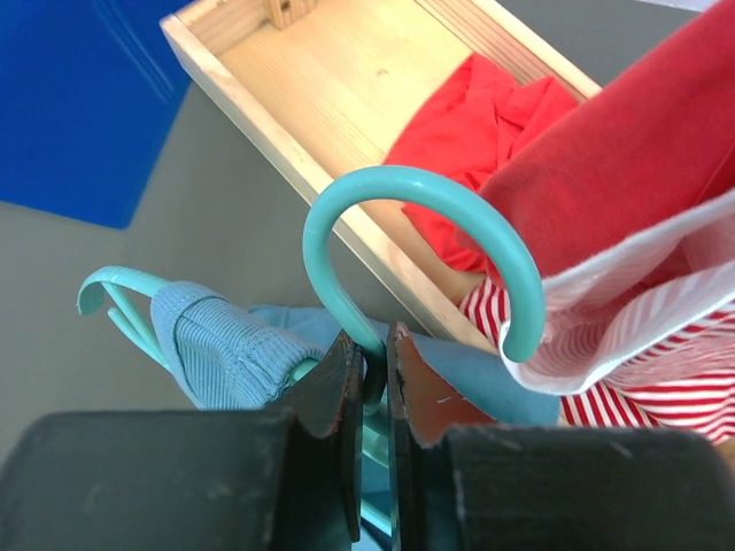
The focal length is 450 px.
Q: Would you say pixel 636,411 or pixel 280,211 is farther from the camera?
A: Pixel 280,211 is deeper.
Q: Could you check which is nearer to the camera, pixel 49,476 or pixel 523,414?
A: Pixel 49,476 sits closer.
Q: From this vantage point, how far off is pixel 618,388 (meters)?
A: It's about 0.296 meters away.
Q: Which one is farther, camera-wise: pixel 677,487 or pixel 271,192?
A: Pixel 271,192 is further.
